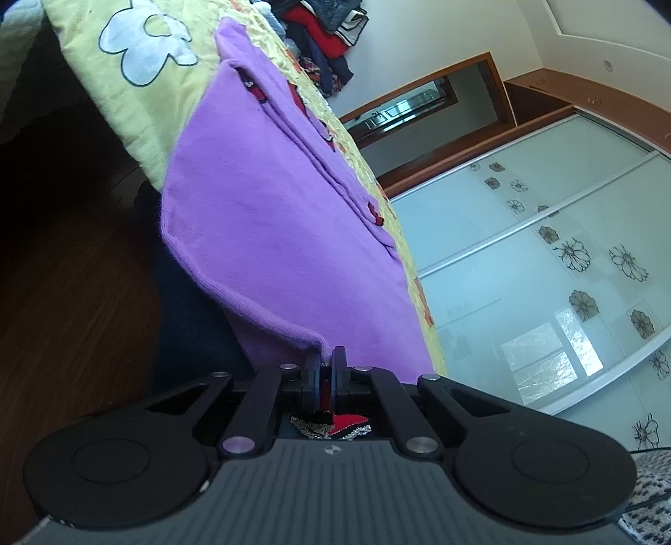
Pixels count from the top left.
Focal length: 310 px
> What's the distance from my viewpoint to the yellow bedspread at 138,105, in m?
0.171 metres.
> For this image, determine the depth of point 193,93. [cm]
18.9 centimetres.
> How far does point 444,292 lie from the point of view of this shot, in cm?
117.9 centimetres.
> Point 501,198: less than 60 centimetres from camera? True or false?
False.
